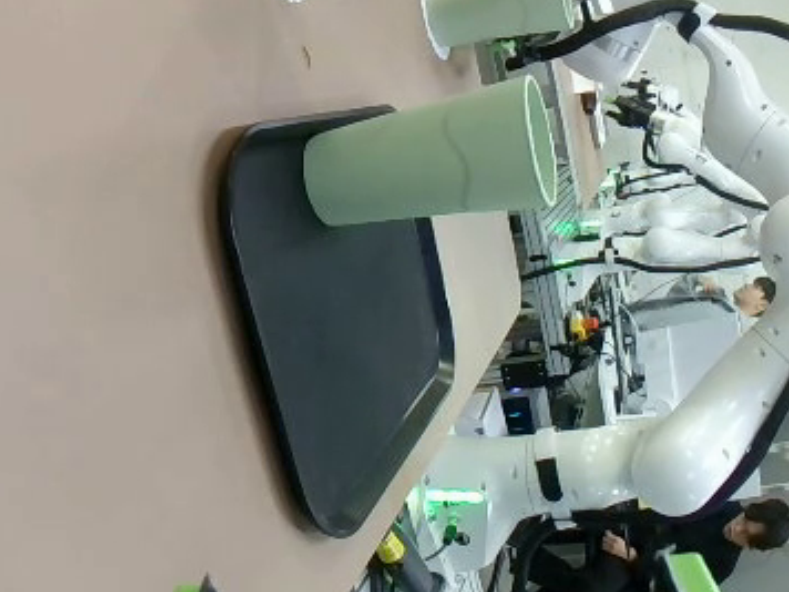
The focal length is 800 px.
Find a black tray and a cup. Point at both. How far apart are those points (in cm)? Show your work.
Black tray: at (346, 313), depth: about 56.9 cm
Cup: at (473, 149), depth: about 48.4 cm
Gap across the image: about 13.4 cm
Depth gap = 56.9 - 48.4 = 8.5 cm
Distance = sqrt(gap across the image^2 + depth gap^2) = sqrt(13.4^2 + 8.5^2) = 15.9 cm
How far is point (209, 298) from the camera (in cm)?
41.0
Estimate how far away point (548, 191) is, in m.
0.517
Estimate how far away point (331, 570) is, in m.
0.490
